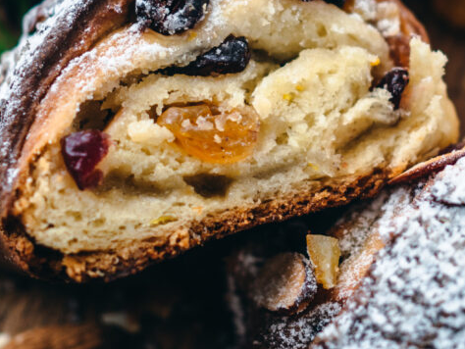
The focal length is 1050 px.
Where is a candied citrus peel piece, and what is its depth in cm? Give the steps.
Location: (213, 130)
Edges: (157, 121), (256, 138)
Span in the image = sqrt((256 - 157)**2 + (138 - 121)**2) = 100 px
Actual span ~ 1.6 cm
Distance from the camera = focal length * actual span / span in the image = 1050 * 1.6 / 100 = 16.8 cm
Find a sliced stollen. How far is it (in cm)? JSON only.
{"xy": [194, 102], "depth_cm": 17.3}
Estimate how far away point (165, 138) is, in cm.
17.0
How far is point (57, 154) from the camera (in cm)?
16.7
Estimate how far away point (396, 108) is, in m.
0.184
